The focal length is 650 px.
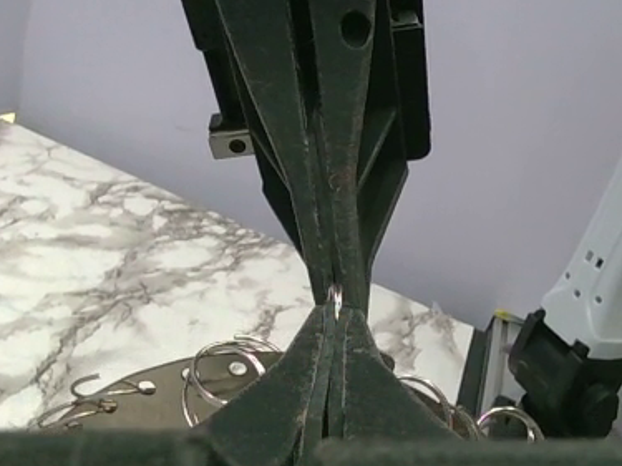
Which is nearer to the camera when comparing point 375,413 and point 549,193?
point 375,413

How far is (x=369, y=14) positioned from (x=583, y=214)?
0.674 metres

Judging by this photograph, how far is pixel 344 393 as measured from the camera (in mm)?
95

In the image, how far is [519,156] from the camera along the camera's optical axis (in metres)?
0.771

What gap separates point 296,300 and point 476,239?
25.7 centimetres

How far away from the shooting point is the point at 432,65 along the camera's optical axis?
0.773 metres

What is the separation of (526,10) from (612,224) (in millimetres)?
367

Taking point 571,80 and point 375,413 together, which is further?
point 571,80

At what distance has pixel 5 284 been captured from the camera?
586 millimetres

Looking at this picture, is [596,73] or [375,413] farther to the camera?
[596,73]

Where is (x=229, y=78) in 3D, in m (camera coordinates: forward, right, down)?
(0.218, -0.026, -0.051)

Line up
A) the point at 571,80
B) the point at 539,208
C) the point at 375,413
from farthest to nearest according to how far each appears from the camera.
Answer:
the point at 539,208, the point at 571,80, the point at 375,413

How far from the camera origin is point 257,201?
0.895 m

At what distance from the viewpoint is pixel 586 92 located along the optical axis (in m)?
0.725

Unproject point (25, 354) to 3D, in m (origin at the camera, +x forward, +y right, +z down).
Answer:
(0.513, -0.217, 0.093)

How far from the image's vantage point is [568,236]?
0.789 metres

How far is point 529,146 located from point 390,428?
2.423 feet

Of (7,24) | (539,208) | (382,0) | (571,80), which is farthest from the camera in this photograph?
(7,24)

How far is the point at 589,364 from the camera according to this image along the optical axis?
18.38 inches

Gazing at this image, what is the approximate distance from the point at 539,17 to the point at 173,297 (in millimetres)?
505

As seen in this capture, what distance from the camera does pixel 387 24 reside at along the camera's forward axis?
0.195m

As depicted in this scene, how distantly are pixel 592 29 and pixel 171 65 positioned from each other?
0.529m

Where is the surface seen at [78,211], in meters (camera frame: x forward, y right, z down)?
(0.752, -0.259, -0.024)
